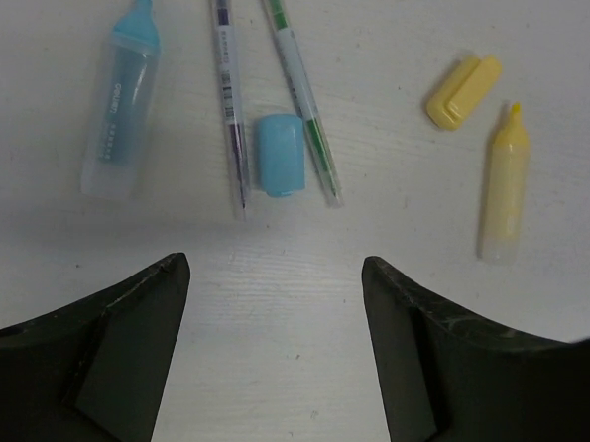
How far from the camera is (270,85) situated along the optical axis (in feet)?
0.690

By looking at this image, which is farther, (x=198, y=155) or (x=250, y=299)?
(x=250, y=299)

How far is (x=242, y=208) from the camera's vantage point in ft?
0.717

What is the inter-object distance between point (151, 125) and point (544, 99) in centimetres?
24.7

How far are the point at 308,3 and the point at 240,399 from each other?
9.22 inches

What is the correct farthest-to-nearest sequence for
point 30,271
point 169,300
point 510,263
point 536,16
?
point 510,263 > point 536,16 > point 30,271 > point 169,300

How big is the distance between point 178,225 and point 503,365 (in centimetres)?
18.4

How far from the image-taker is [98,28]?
18.4 centimetres

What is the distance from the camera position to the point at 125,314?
0.095 metres

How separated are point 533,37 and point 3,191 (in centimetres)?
31.7

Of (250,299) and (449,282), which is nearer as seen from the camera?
(250,299)

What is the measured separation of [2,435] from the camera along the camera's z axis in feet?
0.194

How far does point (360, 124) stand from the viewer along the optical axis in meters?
0.227

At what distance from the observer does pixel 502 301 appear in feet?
0.913

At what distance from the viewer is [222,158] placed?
21.1cm

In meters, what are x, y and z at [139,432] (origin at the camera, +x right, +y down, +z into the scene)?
(-0.042, 0.058, 0.104)

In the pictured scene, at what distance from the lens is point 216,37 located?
19.8 cm

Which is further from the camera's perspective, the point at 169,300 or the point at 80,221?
the point at 80,221

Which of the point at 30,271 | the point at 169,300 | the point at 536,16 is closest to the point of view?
the point at 169,300

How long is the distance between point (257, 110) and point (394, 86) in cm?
8.3

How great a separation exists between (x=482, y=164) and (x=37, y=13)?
0.853 feet

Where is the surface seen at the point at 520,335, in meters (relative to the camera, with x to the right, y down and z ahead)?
(0.043, 0.022, 0.075)

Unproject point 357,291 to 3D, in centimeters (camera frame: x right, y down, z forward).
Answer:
(3.9, 4.5, 24.7)
